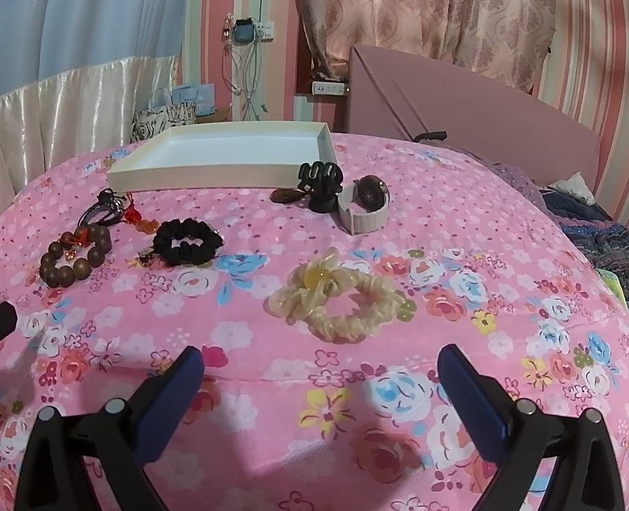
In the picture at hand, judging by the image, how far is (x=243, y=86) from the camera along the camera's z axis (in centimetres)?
110.8

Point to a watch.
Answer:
(365, 210)

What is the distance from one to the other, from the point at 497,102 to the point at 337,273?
5.053 feet

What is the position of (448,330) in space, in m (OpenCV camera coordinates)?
(0.096, 0.053, 0.182)

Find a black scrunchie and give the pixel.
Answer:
(187, 242)

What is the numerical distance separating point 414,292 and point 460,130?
1.30 meters

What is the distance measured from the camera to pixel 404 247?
0.857 ft

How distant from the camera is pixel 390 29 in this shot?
96.2 cm

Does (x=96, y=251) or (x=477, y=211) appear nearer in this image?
(x=96, y=251)

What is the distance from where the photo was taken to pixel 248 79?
3.580 ft

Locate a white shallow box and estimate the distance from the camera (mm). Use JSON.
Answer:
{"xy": [190, 178], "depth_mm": 331}

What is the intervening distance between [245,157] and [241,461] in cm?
41.6

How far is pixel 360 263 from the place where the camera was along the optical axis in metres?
0.24

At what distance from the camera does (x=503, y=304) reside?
20.4 centimetres

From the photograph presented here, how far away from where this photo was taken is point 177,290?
198mm

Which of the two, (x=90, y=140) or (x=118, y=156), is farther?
(x=90, y=140)

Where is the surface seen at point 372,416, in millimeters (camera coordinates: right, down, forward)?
(31, 87, 133)

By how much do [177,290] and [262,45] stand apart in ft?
4.10

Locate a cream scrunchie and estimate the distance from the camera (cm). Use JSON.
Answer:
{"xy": [342, 304], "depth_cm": 18.7}

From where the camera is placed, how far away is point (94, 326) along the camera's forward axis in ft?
0.52

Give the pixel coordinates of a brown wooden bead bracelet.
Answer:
(65,277)
